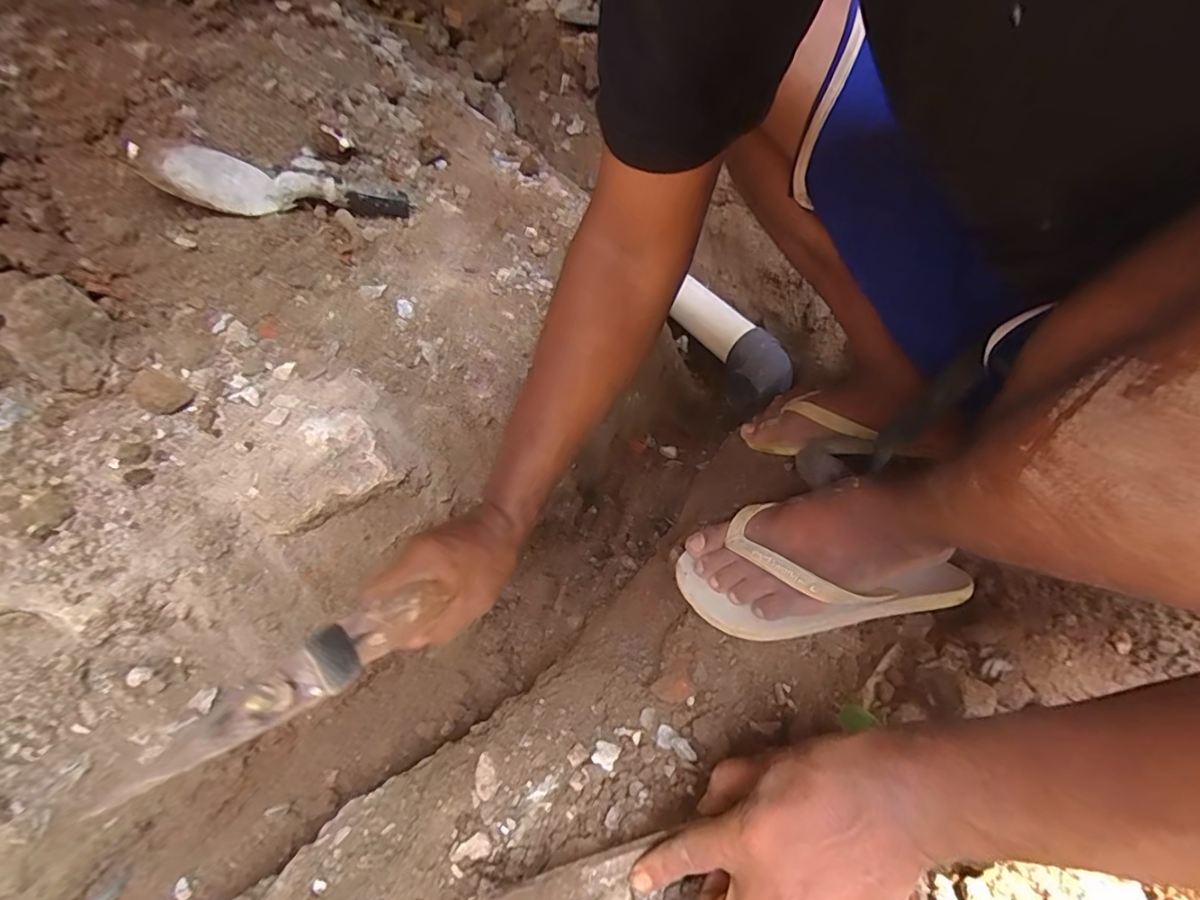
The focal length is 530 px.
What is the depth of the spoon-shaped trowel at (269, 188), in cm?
62.6
